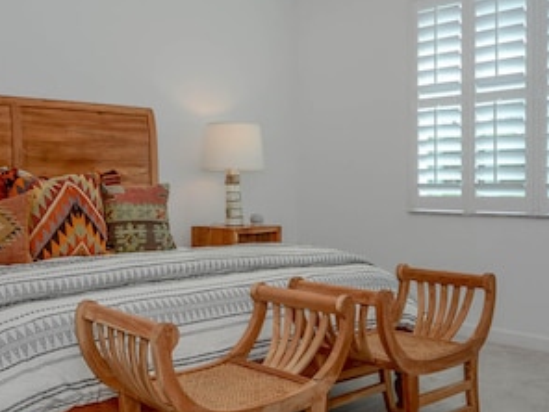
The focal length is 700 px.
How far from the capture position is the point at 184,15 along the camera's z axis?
478 cm

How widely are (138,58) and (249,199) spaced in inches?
53.7

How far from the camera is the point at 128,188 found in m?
3.67

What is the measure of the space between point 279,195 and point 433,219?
126 centimetres

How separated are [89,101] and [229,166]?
0.99m

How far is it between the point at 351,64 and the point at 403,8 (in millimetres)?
526

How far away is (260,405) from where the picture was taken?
1.72 meters

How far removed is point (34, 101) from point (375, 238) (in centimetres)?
248

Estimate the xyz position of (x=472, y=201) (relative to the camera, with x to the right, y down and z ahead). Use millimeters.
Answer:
(1198, -25, 4453)

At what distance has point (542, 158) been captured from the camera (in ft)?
13.6

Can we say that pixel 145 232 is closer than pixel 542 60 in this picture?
Yes

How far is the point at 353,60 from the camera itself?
5104mm

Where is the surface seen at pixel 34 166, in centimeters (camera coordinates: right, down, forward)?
(-138, -23, 388)

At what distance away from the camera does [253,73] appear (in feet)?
17.2

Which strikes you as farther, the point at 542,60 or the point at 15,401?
the point at 542,60

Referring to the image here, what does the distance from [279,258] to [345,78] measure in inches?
101

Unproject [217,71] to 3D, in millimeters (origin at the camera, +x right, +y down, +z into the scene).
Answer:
(-414, -961, 5001)

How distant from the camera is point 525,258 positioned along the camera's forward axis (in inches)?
167

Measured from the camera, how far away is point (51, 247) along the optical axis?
308cm

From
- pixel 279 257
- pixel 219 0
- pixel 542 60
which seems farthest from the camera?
pixel 219 0

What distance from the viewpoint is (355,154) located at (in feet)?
16.7

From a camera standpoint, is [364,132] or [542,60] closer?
[542,60]

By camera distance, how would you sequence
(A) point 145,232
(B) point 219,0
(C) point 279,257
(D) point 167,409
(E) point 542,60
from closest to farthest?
(D) point 167,409 → (C) point 279,257 → (A) point 145,232 → (E) point 542,60 → (B) point 219,0
